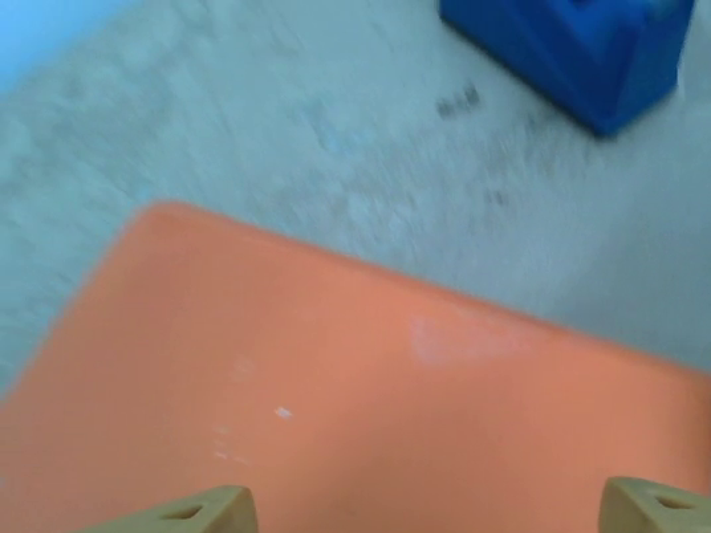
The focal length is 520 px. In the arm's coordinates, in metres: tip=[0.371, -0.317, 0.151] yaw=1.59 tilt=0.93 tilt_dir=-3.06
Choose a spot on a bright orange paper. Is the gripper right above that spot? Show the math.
Bright orange paper: at (426, 438)
Going straight down, the gripper lands at: (440, 529)
Error right in the image: about -0.004 m
Error up in the image: about 0.025 m
Image right, in the arm's axes = (cos(yaw), sin(yaw)) = (cos(1.59), sin(1.59)) = (-0.019, 1.000)
Image up, in the arm's axes = (-sin(yaw), cos(yaw)) = (-1.000, -0.019)
Move = error right * image right + error up * image up = -0.004 * (-0.019, 1.000) + 0.025 * (-1.000, -0.019) = (-0.025, -0.004) m
New position = tip + move = (0.371, -0.317) + (-0.025, -0.004) = (0.346, -0.321) m
Distance to move = sqrt((-0.025)^2 + (-0.004)^2) = 0.025 m
Lined up (within 0.02 m)? 0.025 >= 0.02, so no
